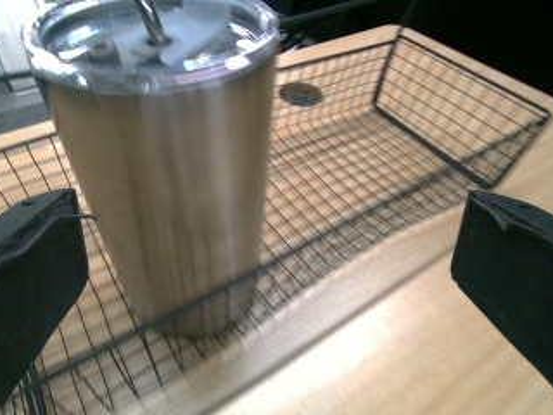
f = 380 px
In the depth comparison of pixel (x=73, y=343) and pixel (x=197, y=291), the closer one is pixel (x=197, y=291).
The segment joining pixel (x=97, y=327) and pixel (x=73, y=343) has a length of 1.5 centimeters.
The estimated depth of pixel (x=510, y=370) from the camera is 23.0 centimeters.
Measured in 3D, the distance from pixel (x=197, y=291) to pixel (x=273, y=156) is 18.8 centimeters.
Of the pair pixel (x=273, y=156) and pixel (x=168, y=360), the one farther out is pixel (x=273, y=156).
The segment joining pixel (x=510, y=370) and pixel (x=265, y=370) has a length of 14.4 centimeters.
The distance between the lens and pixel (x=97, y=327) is 21.7 centimeters.
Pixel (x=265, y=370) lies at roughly 21.3 centimeters from the camera.
